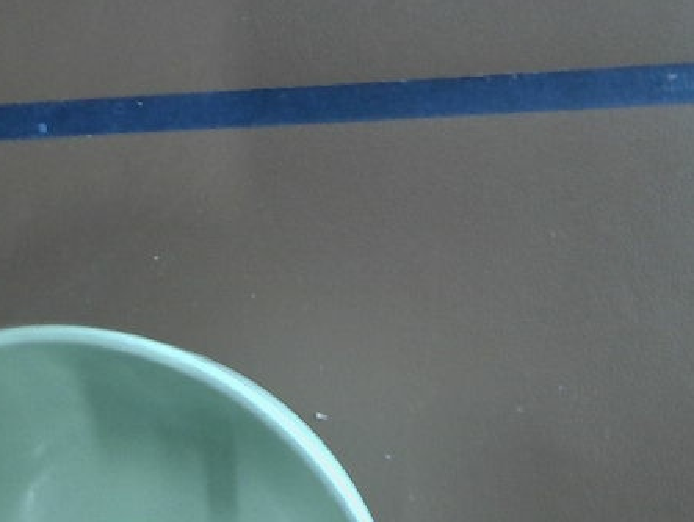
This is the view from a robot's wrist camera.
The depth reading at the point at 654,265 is 17.5 cm.
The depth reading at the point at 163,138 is 19.1 cm.
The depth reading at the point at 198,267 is 19.0 cm.
